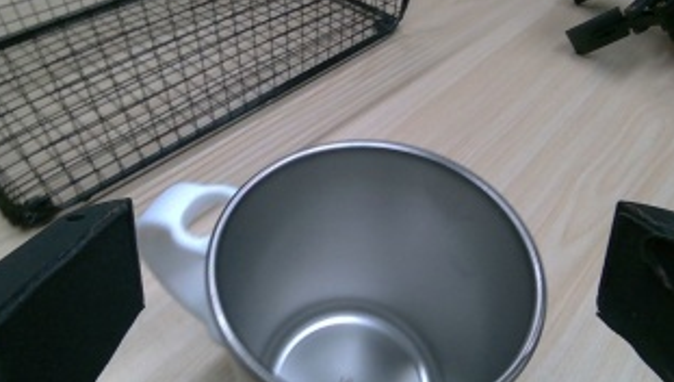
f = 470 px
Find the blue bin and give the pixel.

Not in the image

How far does the camera sit from the spot at <27, 137>?

Roughly 11.8in

How far off is the spot at <592, 220> from whoever took this picture?

Roughly 10.6in

